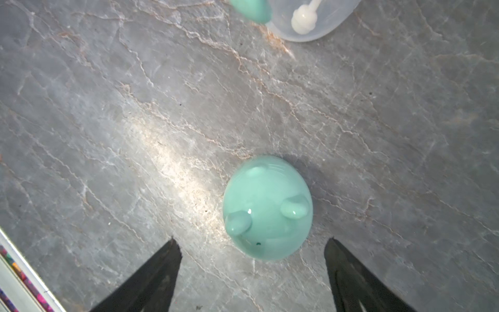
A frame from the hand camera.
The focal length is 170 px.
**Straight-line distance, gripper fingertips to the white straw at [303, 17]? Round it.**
Approximately 15 cm

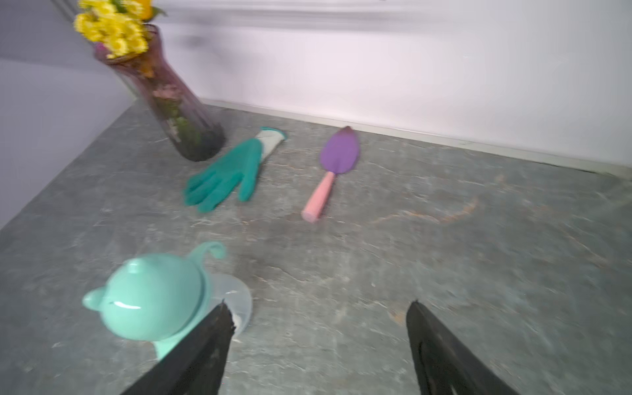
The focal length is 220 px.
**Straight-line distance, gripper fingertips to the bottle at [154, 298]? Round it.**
Approximately 16 cm

